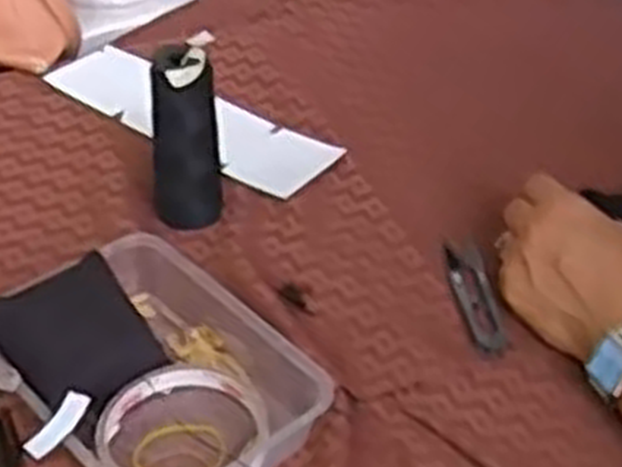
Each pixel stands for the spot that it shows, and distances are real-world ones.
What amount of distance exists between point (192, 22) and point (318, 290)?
327mm

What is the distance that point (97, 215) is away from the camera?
2.264 ft

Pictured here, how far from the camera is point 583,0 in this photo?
34.77 inches

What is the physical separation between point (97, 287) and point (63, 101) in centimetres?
24.2

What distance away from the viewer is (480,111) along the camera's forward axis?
0.81 meters

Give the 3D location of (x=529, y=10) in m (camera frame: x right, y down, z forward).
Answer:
(0.183, -0.187, 0.881)

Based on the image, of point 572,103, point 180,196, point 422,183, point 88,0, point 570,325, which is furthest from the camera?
point 88,0

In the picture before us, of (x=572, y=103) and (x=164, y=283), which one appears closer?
(x=164, y=283)

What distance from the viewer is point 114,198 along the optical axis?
0.70 metres

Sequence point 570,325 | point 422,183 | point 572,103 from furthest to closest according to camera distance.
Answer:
1. point 572,103
2. point 422,183
3. point 570,325

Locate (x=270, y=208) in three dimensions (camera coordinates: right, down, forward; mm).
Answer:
(-26, -16, 699)

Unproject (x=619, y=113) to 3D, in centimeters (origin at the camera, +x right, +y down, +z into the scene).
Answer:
(23.4, -9.1, 79.5)

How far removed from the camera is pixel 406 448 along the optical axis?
0.55 metres

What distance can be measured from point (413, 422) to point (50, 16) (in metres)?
0.45

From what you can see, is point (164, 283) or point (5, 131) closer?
point (164, 283)

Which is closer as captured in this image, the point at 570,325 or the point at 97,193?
the point at 570,325

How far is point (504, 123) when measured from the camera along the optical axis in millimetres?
802

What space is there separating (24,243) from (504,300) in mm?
296

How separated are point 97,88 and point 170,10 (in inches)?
6.00

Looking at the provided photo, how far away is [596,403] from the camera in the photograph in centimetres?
57.6

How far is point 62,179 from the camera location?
72.6cm

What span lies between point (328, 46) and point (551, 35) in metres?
0.18

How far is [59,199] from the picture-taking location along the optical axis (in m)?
0.71
